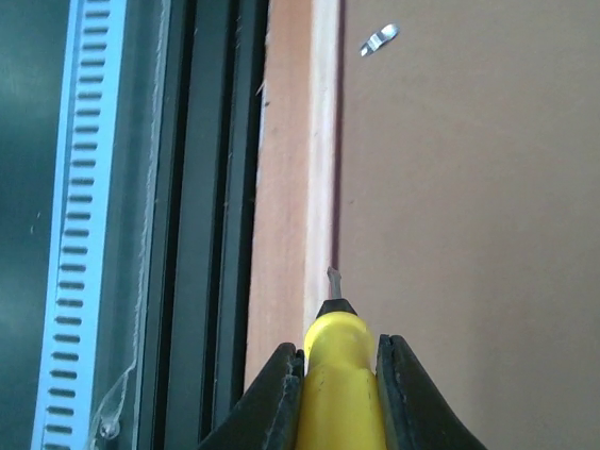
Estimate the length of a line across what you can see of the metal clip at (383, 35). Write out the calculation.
Real span ≈ 2.6 cm
Edges: (360, 52), (397, 26)
Span in the image = √((397 − 360)² + (52 − 26)²) = 45 px
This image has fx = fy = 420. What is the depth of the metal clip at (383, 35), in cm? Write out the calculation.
Distance = focal length × real span ÷ span in the image = 420 × 2.6 ÷ 45 = 24.3 cm
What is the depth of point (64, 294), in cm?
26.0
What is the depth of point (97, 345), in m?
0.254
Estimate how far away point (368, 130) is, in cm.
24.1
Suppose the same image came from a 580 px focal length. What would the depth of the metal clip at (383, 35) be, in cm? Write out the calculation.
Distance = focal length × real span ÷ span in the image = 580 × 2.6 ÷ 45 = 33.5 cm
